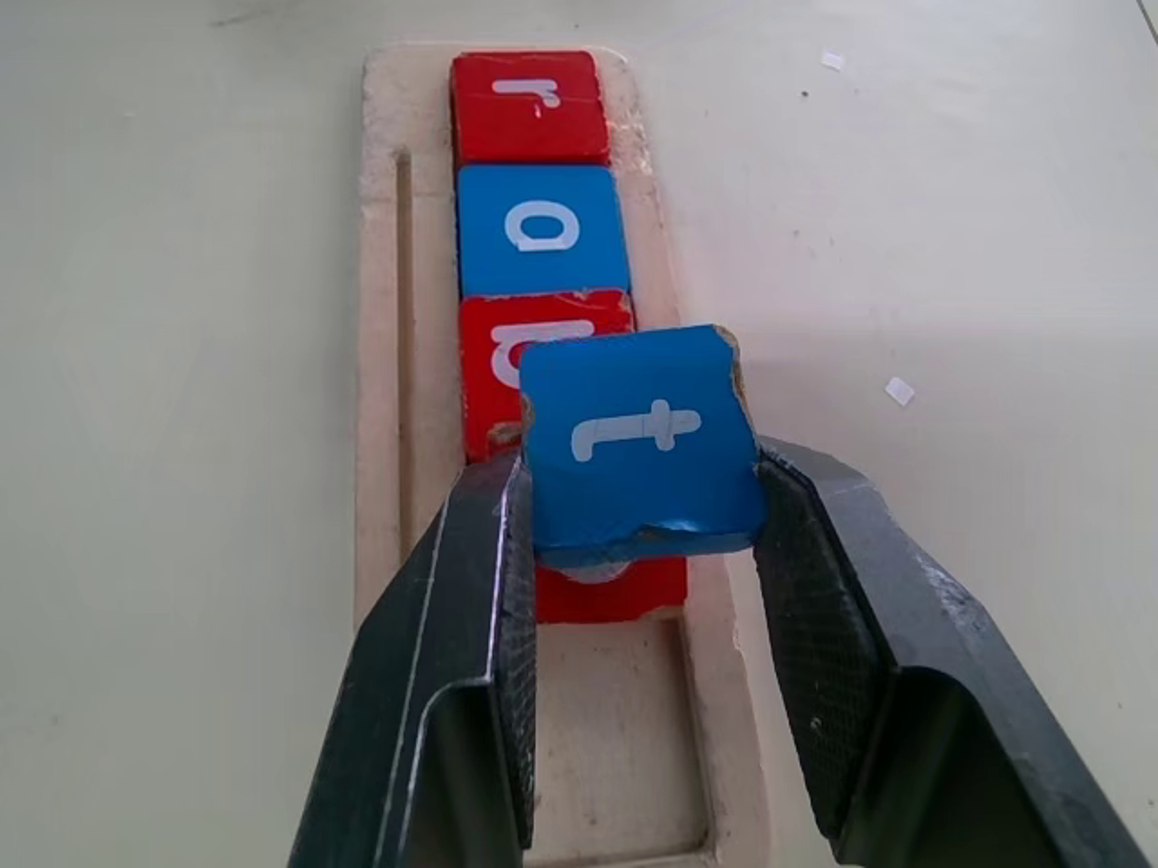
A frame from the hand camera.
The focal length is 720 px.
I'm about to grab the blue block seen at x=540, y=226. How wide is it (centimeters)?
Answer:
3.2 cm
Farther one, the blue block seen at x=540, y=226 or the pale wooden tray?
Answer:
The blue block
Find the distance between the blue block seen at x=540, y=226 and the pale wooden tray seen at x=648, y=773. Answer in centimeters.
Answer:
9.9 cm
